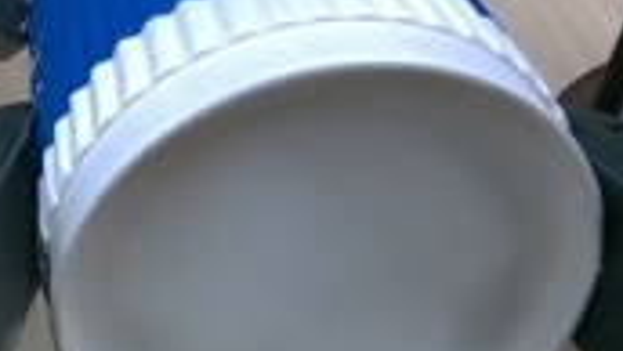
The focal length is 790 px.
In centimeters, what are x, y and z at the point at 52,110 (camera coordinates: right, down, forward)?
(-2.6, -0.6, 7.6)

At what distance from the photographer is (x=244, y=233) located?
7.5 cm

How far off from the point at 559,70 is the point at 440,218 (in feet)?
0.585

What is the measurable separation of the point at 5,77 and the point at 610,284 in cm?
20.2

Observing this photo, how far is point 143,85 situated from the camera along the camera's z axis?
2.67 inches

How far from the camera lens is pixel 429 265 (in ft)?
0.271

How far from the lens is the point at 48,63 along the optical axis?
82mm

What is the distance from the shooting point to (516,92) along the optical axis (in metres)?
0.072

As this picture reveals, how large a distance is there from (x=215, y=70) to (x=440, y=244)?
3.0 centimetres

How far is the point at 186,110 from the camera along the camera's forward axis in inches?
2.54

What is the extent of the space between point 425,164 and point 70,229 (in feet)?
0.108

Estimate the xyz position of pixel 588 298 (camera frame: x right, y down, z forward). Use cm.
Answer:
(2.7, 1.2, 8.4)

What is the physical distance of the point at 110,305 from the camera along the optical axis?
75 millimetres

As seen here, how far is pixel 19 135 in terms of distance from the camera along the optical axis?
0.082m

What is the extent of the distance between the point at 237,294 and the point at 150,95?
0.023 m

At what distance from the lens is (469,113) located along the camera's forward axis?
0.073 metres

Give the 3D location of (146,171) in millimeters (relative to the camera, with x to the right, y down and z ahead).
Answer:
(-14, 0, 67)
